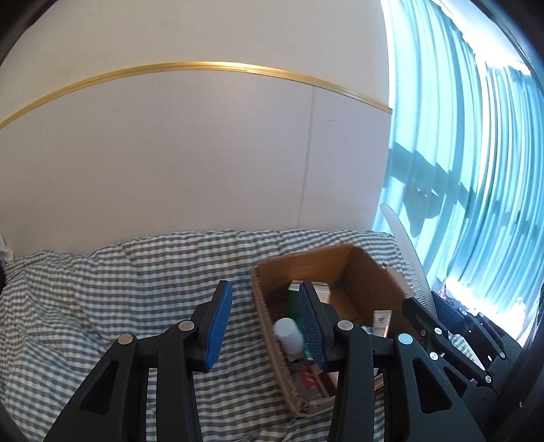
So how far away from us is the small tube @ x=381, y=323 in this picture, in cm? Leave out the unit. Answer: 29.3
The box @ x=367, y=282 vs the white bottle @ x=289, y=335, which is nearer the lens? Answer: white bottle
What's the spatial distance between the surface at x=297, y=208 and the gold strip @ x=204, y=66, in cm? Leave out the unit. Answer: 46.4
In this photo, does the gold strip @ x=204, y=66 lie less than 17 centimeters from the point the shot was taken from? Yes or no? Answer: no
Let me know whether the comb @ x=405, y=252 is farther from the camera than 40 centimeters. Yes or no? Answer: no
Along the viewing direction, how far away is the grey-and-white checked cloth @ x=119, y=289, in cm? Leave out the unit. Answer: 38.7
The surface at x=359, y=343 is how far from the camera, in cm? Leave out the unit. Answer: 6.4
